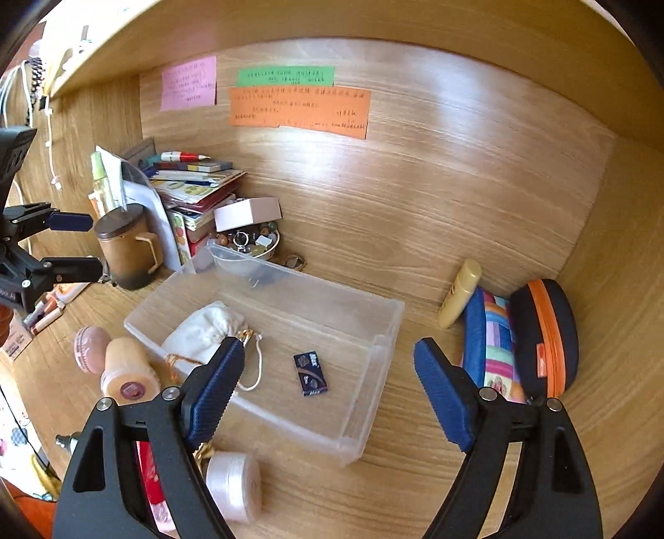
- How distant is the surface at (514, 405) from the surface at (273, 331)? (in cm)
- 28.7 cm
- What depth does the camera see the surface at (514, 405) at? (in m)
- 0.060 m
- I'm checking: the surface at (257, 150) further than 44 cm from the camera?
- nope
